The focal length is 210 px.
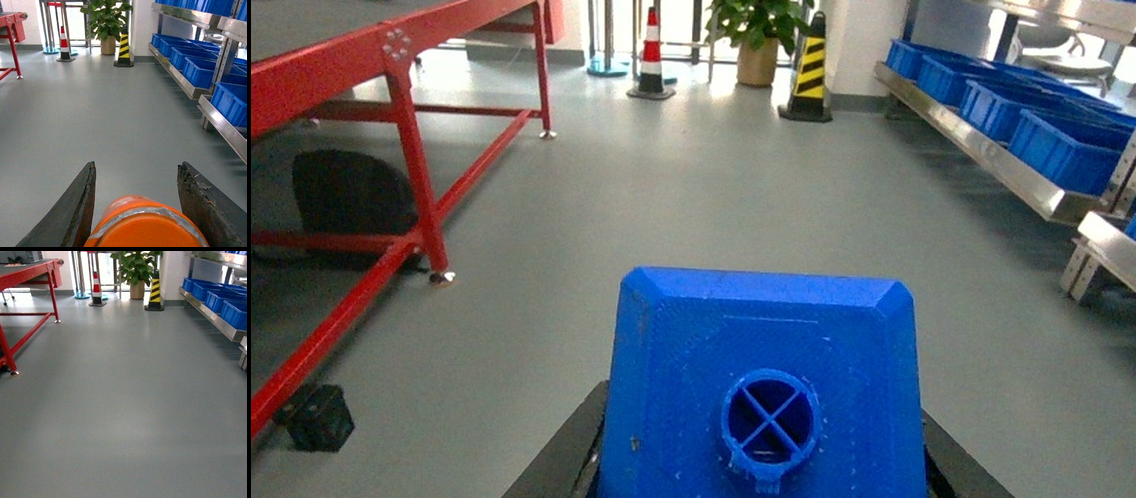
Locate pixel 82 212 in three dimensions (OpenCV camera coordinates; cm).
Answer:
(-1.3, 2.8, 6.5)

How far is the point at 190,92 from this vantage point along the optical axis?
6.585 ft

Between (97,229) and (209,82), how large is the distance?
82.02 inches

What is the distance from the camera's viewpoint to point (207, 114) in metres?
1.681

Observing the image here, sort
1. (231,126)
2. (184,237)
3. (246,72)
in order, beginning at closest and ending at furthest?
(184,237) → (231,126) → (246,72)

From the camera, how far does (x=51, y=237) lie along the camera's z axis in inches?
2.36

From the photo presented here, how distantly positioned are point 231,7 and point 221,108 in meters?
0.754

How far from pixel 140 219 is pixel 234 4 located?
6.320ft

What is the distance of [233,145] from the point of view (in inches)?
52.91

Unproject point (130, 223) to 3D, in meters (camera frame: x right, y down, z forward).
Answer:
(0.002, 0.031, 0.066)

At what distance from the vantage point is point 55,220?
0.207 feet

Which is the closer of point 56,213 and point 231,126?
point 56,213

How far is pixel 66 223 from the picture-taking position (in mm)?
62

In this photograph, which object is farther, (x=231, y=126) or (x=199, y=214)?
(x=231, y=126)

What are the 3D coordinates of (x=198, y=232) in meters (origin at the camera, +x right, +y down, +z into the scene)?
(0.021, 0.032, 0.061)

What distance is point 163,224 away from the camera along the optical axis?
0.211 ft

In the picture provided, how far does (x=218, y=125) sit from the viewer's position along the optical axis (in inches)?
59.76

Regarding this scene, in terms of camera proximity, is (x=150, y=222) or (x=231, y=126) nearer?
(x=150, y=222)

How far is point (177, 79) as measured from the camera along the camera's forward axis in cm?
235.1

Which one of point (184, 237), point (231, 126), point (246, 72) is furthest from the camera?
point (246, 72)

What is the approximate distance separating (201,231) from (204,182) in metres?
0.022

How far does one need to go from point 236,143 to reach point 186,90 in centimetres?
89.2

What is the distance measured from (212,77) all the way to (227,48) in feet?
0.988
